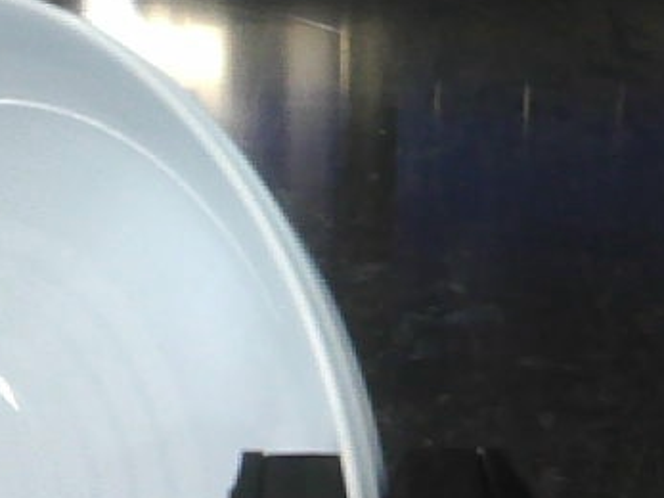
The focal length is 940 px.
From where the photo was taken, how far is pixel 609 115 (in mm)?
383

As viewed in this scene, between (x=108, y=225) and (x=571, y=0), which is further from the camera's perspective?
(x=571, y=0)

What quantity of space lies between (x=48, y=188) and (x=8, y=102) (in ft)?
0.052

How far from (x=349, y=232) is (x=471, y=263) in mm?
50

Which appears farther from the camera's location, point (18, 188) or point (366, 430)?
point (18, 188)

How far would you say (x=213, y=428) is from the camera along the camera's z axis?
0.482 ft

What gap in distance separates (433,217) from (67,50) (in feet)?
0.775

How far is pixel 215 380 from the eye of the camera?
0.147 meters

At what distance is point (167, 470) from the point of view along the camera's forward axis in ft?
0.491

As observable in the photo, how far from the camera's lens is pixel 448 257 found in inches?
13.67

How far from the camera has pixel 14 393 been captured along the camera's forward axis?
162 mm

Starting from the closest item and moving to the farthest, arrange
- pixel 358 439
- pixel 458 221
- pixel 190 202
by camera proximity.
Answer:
1. pixel 358 439
2. pixel 190 202
3. pixel 458 221

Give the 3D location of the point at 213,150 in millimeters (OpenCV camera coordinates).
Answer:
(-16, -13, 126)

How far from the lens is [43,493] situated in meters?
0.158

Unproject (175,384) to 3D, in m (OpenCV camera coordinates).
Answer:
(-0.025, 0.021, 0.151)

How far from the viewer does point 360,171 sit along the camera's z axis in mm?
385

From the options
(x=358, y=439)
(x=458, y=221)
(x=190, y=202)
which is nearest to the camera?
(x=358, y=439)

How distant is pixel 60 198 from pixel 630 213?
24.4 cm

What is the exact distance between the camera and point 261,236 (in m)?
0.123

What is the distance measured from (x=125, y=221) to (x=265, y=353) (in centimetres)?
3.4

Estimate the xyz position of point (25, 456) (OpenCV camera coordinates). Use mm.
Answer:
(-51, 35, 160)

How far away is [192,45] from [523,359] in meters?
0.246

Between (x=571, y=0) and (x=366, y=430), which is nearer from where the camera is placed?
(x=366, y=430)
